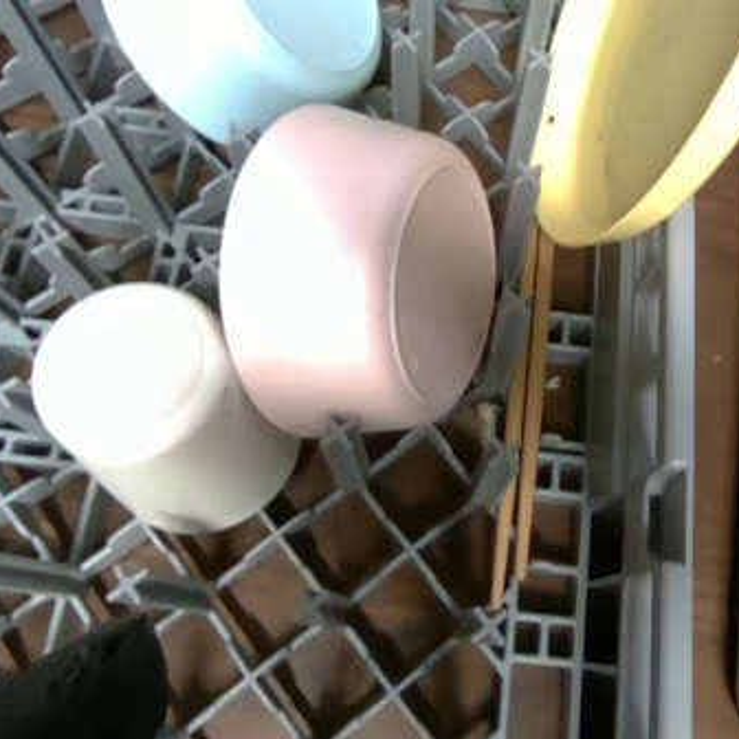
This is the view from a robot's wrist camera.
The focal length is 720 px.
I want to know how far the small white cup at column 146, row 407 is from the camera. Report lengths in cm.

20.6 cm

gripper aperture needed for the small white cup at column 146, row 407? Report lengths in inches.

2.0 in

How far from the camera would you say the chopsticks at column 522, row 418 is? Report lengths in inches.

12.2 in

